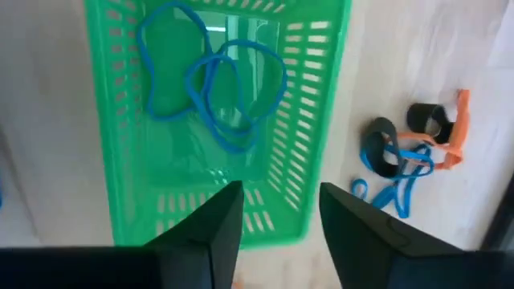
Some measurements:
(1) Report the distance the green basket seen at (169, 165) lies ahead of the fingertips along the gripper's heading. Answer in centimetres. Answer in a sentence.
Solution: For the fingertips to be even with the green basket seen at (169, 165), the arm must advance 7.0 cm.
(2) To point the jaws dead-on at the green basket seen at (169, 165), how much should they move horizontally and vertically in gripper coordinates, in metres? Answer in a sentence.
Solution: Aligning the claw with the green basket seen at (169, 165) in the end effector's frame takes 0.074 m to the left and 0.022 m down.
